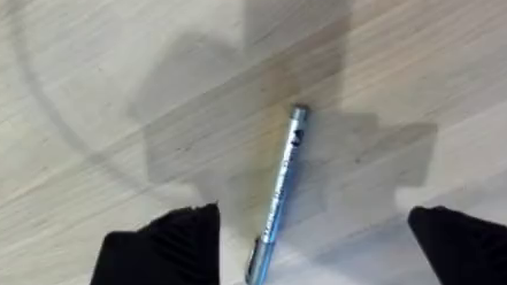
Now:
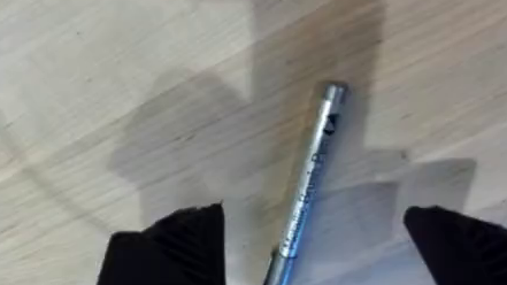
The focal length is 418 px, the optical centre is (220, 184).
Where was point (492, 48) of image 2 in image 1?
[421, 77]
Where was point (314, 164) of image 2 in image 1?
[286, 169]
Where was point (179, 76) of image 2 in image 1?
[179, 101]
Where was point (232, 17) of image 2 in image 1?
[219, 56]
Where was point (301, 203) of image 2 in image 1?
[276, 200]
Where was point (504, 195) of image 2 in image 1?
[439, 191]
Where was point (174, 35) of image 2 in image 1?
[174, 70]
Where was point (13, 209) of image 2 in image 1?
[46, 206]
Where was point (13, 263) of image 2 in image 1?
[45, 250]
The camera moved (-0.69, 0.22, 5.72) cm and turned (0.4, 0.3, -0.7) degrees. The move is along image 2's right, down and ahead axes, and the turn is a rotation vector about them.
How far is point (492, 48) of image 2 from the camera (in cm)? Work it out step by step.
Same point in image 1: (421, 77)
Lens distortion: small
With the camera's turn undone = (421, 77) rotated by (-0.4, -0.3, 0.7) degrees = (419, 83)
Parallax in x = 419 - 492 = -73 px
Pixels from centre = 419 - 220 = 199 px
Depth = (focal length * move right - pixels from centre * move ahead) / parallax = (418 * (-0.69) - 199 * 5.72) / (-73) = (-288.42 - 1138.28) / (-73) = -1426.7 / (-73) = 19.5 cm
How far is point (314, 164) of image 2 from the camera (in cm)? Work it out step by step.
Same point in image 1: (286, 169)
Lens distortion: small
With the camera's turn undone = (286, 169) rotated by (-0.4, -0.3, 0.7) degrees = (284, 173)
Parallax in x = 284 - 314 = -30 px
Pixels from centre = 284 - 220 = 64 px
Depth = (focal length * move right - pixels from centre * move ahead) / parallax = (418 * (-0.69) - 64 * 5.72) / (-30) = (-288.42 - 366.08) / (-30) = -654.5 / (-30) = 21.8 cm
